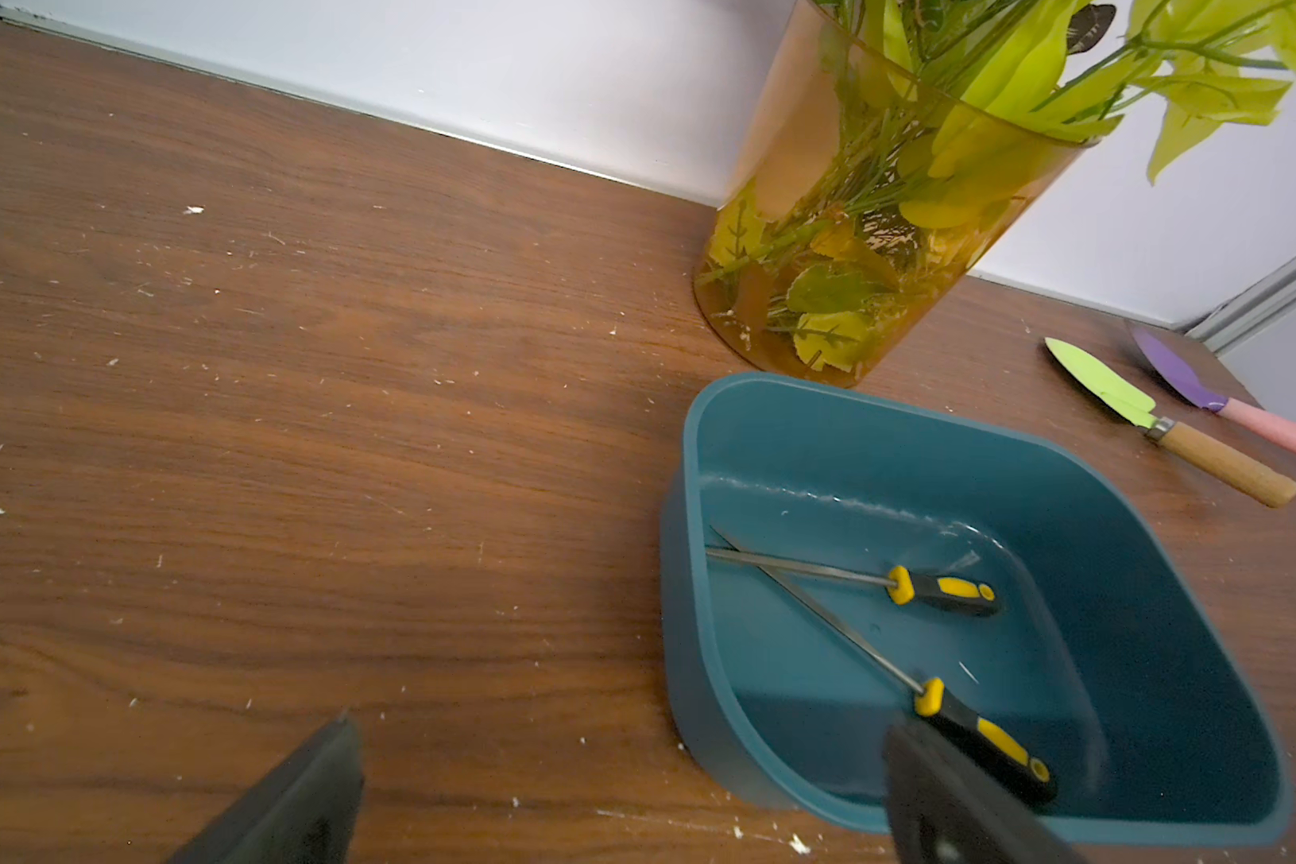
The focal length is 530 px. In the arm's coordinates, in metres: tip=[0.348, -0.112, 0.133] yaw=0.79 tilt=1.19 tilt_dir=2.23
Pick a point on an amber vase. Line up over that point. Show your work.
Amber vase: pixel (887, 180)
Spot straight below the gripper: (511, 818)
Offset right in the picture ≈ 0.140 m
Offset up in the picture ≈ 0.243 m
Picture right, in the arm's axes = (cos(yaw), sin(yaw)) = (cos(0.79), sin(0.79)) = (0.704, 0.710)
Picture up, in the arm's axes = (-sin(yaw), cos(yaw)) = (-0.710, 0.704)
Move = offset right × picture right + offset up × picture up = 0.140 × (0.704, 0.710) + 0.243 × (-0.710, 0.704) = (-0.074, 0.270) m
New position = tip + move = (0.348, -0.112) + (-0.074, 0.270) = (0.274, 0.158) m
Distance to move = √((-0.074)² + 0.270²) = 0.280 m
Lined up to begin with (within 0.02 m)? 0.280 ≥ 0.02, so no
